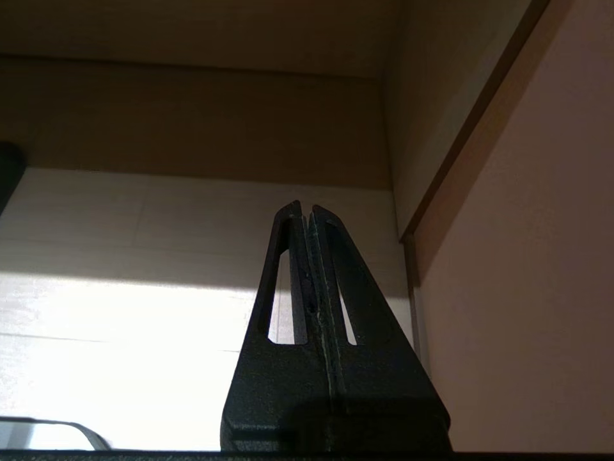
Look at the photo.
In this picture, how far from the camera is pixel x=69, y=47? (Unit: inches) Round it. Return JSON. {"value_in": 42}
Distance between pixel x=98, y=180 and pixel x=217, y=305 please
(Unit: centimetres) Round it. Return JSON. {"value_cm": 41}
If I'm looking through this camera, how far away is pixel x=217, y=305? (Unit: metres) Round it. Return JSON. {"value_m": 0.77}
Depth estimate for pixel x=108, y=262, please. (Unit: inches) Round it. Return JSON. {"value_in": 31}
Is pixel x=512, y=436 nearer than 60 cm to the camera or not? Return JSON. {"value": true}
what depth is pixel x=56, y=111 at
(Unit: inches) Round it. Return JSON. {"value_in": 39}
